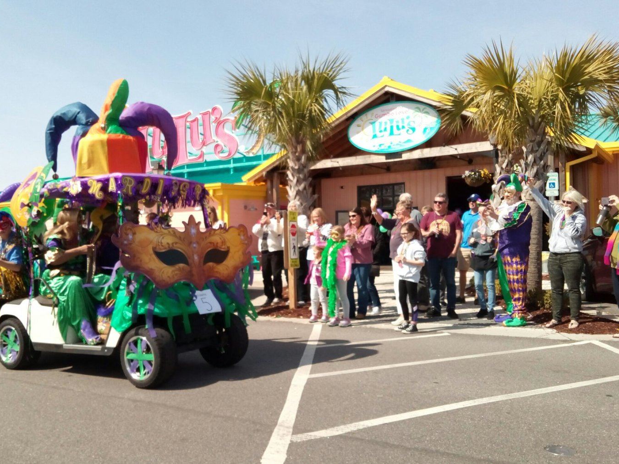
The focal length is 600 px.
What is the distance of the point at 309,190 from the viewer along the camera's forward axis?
464 inches

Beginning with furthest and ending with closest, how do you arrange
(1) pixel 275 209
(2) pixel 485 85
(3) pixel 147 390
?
1. (1) pixel 275 209
2. (2) pixel 485 85
3. (3) pixel 147 390

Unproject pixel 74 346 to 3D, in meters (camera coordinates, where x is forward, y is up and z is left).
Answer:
(6.13, -1.18, 2.41)

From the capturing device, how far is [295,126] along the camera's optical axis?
36.7 ft

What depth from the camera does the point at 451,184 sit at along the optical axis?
18.9m

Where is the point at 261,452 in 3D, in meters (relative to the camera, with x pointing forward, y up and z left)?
(4.01, -1.47, 0.32)

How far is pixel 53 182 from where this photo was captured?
6246 millimetres

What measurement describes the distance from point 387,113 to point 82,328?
11453mm

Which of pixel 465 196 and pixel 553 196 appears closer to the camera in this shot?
pixel 553 196

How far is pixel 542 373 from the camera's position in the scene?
599 cm

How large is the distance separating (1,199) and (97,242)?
1.61 metres

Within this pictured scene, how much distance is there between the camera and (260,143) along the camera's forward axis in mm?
12038

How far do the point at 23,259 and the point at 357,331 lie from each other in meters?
4.60

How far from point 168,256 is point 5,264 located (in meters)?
2.12

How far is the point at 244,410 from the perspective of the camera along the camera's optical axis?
4943mm

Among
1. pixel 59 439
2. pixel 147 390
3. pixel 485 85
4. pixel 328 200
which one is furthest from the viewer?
pixel 328 200

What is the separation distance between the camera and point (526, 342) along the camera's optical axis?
764 cm

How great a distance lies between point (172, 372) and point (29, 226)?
250 centimetres

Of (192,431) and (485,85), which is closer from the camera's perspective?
(192,431)

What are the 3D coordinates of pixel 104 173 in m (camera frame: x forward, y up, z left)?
(6.41, 0.63, 2.20)

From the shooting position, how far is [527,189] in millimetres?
9450

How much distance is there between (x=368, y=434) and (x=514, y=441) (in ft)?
3.21

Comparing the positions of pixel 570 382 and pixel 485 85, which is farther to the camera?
pixel 485 85
